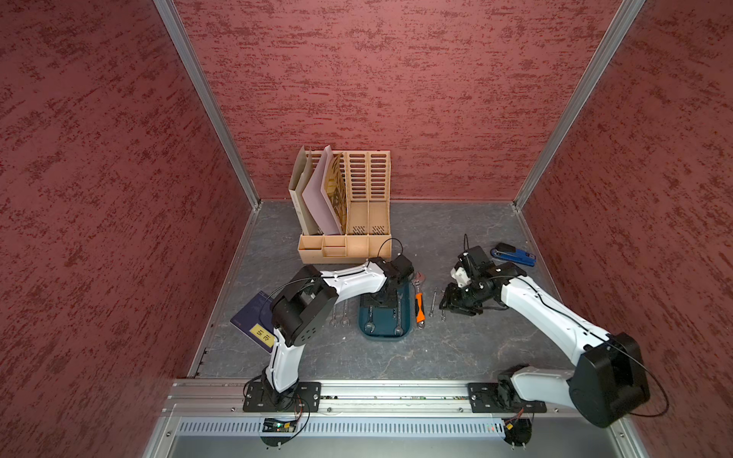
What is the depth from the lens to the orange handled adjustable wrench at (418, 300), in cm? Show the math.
Edges: (417, 272), (419, 328)
True size ≈ 19.3 cm
Size in pixels = sqrt((419 - 417)^2 + (328 - 272)^2) = 56 px
Focal length ≈ 280 px
Distance = focal length * true size / size in pixels = 280 * 19.3 / 56 = 96.5 cm
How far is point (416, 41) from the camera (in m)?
0.775
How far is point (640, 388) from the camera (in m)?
0.430
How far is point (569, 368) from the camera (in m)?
0.816
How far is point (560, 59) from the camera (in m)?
0.824
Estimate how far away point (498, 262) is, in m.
1.044
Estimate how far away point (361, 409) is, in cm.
74.7
